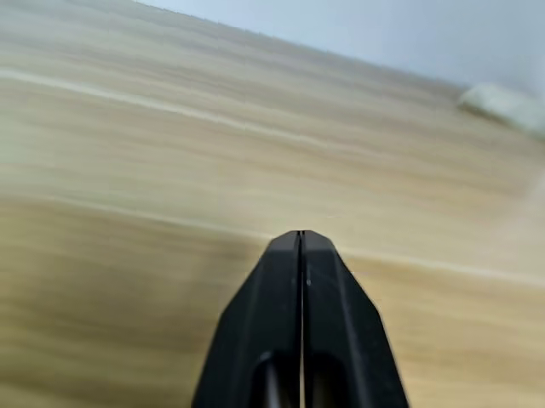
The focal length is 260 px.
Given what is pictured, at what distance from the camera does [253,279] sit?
0.067m

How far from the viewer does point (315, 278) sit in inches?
2.59

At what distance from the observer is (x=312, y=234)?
8.7 cm
